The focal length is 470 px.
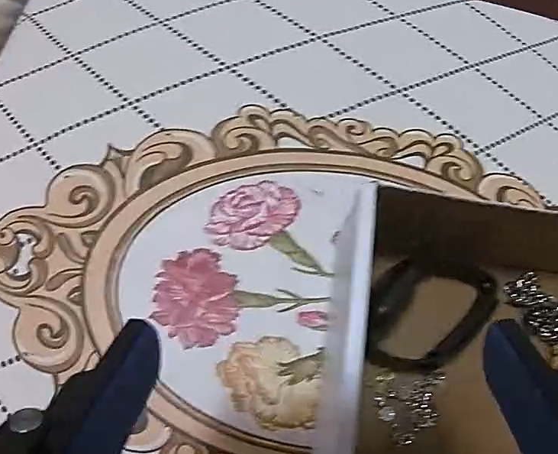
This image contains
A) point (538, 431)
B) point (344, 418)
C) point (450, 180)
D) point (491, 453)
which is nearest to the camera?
point (538, 431)

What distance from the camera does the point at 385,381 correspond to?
21.2 cm

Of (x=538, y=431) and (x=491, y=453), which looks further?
(x=491, y=453)

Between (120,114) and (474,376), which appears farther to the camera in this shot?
(120,114)

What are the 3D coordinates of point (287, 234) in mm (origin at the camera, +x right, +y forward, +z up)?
(4, 239, -4)

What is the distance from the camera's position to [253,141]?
257 millimetres

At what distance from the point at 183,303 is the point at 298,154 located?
0.101 m

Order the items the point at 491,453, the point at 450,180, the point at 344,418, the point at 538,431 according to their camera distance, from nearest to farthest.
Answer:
the point at 538,431, the point at 344,418, the point at 491,453, the point at 450,180

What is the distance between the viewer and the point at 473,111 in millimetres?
273

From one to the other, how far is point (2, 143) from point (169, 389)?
0.175 m

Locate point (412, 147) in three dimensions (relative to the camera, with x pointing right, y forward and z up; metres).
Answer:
(0.077, 0.261, 0.046)

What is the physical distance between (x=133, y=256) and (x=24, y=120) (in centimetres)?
11.7

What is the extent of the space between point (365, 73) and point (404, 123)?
42 millimetres

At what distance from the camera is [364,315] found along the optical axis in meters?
0.155

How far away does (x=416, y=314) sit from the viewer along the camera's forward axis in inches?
8.84

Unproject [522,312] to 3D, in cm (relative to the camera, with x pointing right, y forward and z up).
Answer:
(13.0, 22.6, -4.9)

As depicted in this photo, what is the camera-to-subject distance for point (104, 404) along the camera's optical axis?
85 millimetres

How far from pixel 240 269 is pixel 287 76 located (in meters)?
0.121

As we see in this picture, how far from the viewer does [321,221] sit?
24.2 cm

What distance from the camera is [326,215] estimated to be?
0.244 meters

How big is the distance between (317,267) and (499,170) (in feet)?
0.419

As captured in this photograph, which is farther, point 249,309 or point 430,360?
point 249,309

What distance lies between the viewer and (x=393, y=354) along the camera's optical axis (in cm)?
21.7
